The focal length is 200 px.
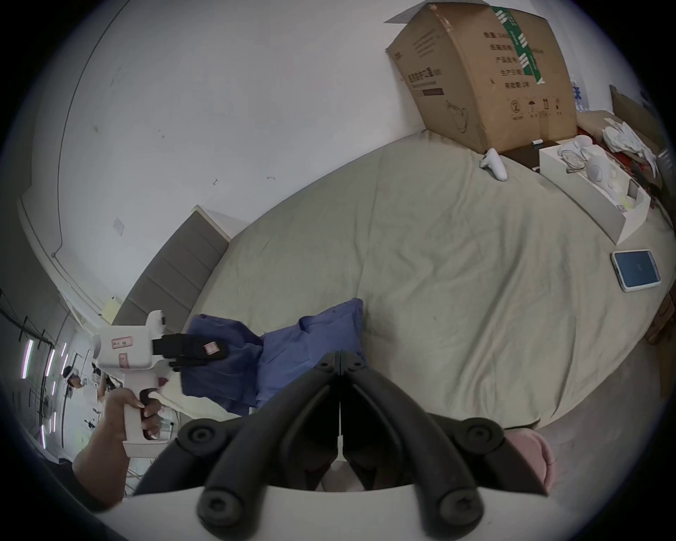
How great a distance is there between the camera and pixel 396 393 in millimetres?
65

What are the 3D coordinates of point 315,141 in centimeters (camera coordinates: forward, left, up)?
(94.7, 12.5, 71.0)

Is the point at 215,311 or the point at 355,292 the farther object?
the point at 215,311

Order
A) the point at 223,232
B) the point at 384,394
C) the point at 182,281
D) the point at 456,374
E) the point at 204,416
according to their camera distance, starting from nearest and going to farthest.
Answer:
the point at 384,394, the point at 456,374, the point at 204,416, the point at 182,281, the point at 223,232

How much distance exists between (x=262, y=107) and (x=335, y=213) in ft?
2.67

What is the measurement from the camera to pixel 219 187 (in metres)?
1.11

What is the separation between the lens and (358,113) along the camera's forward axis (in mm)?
833

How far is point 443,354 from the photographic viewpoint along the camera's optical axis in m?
0.23

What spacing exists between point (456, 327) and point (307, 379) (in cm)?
23.9

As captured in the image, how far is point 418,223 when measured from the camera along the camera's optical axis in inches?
16.00

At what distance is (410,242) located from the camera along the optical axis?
0.38 m

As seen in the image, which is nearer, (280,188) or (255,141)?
(255,141)

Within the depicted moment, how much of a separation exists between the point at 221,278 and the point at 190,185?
806 millimetres

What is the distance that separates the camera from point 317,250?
543mm

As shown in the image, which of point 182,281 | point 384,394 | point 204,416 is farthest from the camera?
point 182,281

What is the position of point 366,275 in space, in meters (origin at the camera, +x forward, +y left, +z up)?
(0.388, -0.056, -0.009)

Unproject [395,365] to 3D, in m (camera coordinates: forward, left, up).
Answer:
(0.252, -0.080, -0.131)

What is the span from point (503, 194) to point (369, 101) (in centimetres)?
86.9

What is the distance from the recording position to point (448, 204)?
0.39 m

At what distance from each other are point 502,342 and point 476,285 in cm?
9.7

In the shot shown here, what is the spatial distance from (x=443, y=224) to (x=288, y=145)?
0.98 metres

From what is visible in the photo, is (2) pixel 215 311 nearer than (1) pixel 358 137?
Yes

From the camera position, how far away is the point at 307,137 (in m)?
0.93
